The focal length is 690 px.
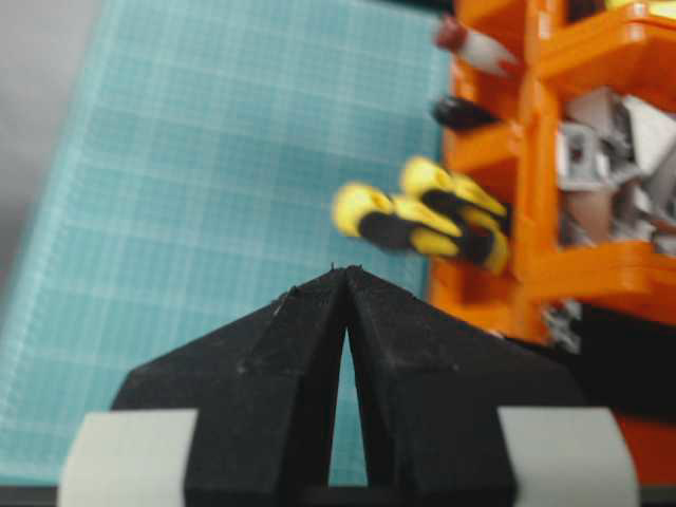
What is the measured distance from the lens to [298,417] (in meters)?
0.08

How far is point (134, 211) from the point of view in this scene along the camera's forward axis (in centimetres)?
50.9

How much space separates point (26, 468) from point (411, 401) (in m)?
0.45

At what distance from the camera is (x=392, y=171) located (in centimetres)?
55.9

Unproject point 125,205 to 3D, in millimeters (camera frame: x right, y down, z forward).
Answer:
(-154, -43, 508)

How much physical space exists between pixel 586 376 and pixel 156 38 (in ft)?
1.44

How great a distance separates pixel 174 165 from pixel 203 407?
0.47 metres

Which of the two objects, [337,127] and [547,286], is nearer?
[547,286]

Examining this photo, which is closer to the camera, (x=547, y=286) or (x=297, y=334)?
(x=297, y=334)

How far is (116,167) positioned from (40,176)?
54mm

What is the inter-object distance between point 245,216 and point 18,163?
169mm

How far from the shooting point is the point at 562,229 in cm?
28.2

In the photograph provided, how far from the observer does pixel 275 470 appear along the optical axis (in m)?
0.07

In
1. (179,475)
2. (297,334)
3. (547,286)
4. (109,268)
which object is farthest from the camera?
(109,268)

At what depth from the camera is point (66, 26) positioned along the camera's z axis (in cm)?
53.7

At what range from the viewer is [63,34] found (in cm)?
53.5

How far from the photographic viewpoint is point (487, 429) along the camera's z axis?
0.08 meters

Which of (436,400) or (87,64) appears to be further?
(87,64)

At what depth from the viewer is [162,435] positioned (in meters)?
0.07

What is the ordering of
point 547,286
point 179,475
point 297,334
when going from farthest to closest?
point 547,286
point 297,334
point 179,475

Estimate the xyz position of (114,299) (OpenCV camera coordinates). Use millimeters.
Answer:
(-157, 26, 491)

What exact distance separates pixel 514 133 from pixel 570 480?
301mm

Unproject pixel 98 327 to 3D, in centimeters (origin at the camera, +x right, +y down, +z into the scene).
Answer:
(-16.6, 4.5, 48.4)
